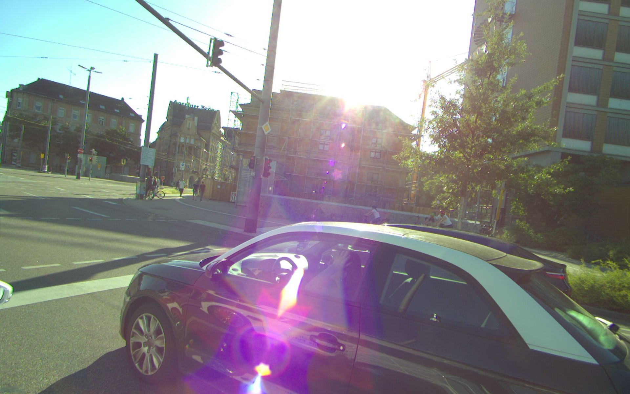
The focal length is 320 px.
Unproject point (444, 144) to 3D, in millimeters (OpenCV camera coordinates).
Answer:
(3664, -1677, 9233)

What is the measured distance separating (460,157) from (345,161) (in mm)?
26891

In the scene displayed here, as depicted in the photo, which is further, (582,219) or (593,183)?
(582,219)

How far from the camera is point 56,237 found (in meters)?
7.61

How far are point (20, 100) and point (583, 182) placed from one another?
96.3 m

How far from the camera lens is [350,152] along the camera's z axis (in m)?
38.2

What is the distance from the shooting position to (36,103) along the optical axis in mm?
70550

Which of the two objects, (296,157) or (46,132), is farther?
(46,132)

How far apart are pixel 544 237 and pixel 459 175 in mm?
17916

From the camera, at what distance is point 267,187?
95.6 ft

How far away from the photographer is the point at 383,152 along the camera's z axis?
38.1 metres

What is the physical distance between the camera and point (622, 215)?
926 inches

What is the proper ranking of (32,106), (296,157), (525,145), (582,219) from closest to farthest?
(525,145)
(582,219)
(296,157)
(32,106)

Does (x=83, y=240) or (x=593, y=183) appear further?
(x=593, y=183)

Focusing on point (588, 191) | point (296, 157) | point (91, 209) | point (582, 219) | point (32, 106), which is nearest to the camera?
point (91, 209)

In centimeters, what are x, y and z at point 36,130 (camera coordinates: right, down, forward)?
(-5325, -1377, 6159)

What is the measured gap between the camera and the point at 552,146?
8030 millimetres

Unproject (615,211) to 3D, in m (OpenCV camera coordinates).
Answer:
(22.24, 0.42, 24.09)

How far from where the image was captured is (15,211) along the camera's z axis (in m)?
11.0

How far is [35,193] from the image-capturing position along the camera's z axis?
18.4m

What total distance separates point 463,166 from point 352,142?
2974 centimetres

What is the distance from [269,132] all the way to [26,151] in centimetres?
8319

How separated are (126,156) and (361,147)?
6235 cm
